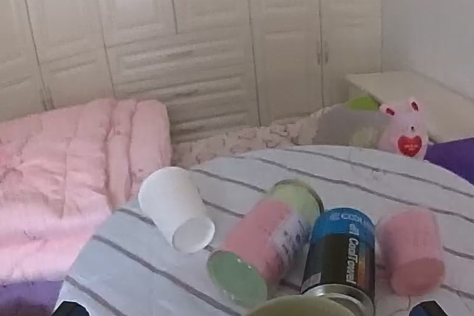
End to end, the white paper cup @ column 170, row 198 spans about 10 centimetres.
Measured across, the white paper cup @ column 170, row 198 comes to 6 centimetres.
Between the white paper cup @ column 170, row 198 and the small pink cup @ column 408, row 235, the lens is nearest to the small pink cup.
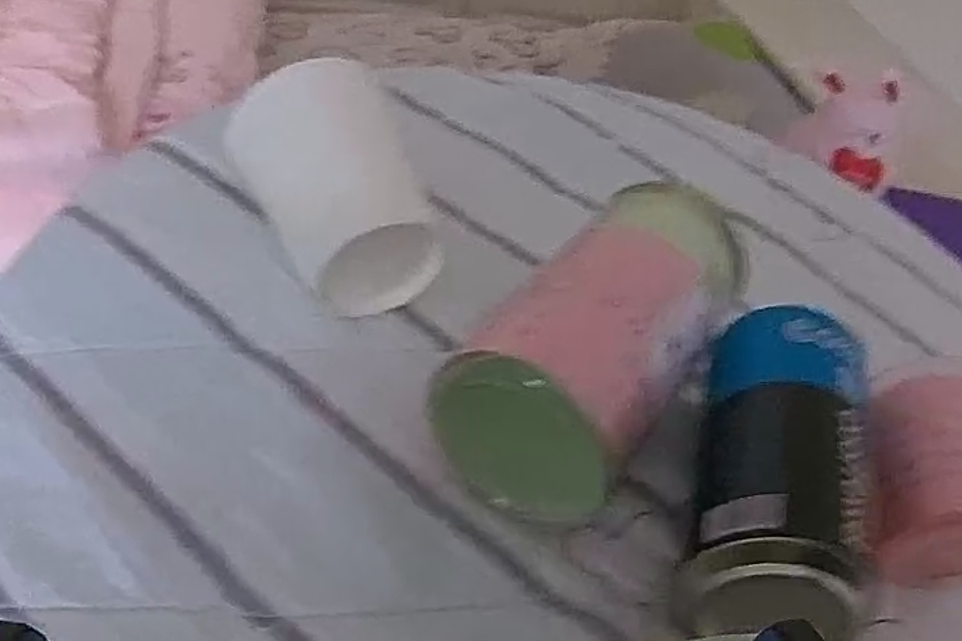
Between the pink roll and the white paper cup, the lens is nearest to the pink roll.
